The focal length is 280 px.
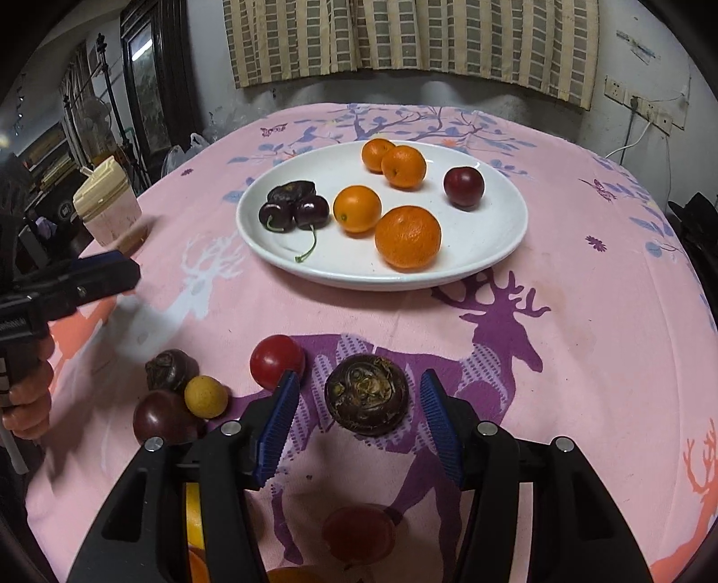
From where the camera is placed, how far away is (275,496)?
0.364 ft

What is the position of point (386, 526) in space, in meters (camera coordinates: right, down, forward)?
(0.010, 0.090, 0.085)

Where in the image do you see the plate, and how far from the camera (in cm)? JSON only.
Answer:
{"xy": [507, 250], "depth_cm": 15.4}

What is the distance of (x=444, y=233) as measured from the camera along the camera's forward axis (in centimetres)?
21.5

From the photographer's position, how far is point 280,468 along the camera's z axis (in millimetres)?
121

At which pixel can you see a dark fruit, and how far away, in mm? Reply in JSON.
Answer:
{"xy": [367, 401], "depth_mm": 122}

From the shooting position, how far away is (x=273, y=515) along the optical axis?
0.341 ft

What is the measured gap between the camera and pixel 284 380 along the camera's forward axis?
0.354ft

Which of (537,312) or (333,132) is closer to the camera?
(537,312)

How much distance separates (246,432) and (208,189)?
36.7cm

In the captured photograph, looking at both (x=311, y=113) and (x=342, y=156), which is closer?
(x=342, y=156)

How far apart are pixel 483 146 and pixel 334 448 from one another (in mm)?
438

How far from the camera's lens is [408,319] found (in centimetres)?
16.7

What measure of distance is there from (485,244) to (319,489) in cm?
20.2

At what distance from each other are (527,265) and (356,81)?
3.477ft

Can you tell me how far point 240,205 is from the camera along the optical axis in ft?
0.695

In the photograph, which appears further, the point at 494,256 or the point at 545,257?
the point at 545,257

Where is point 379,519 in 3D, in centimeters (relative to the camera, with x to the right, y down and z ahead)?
(0.8, 8.7, 8.8)

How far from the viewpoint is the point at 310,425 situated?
0.135 metres
